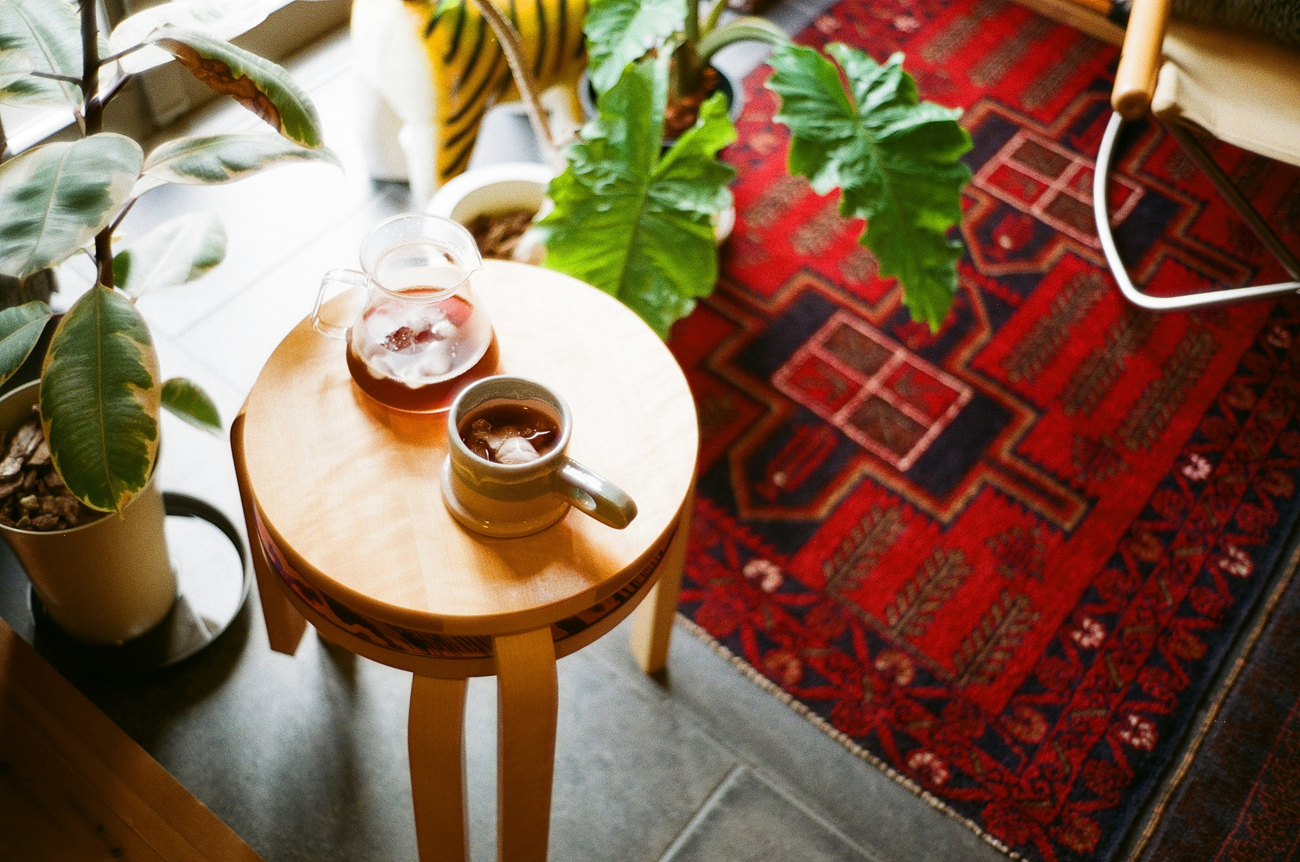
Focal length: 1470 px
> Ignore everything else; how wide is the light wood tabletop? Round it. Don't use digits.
one foot
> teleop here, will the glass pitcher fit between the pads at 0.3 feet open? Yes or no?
no
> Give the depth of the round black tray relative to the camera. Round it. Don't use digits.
five feet
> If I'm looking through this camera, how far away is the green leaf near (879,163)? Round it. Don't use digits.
five feet
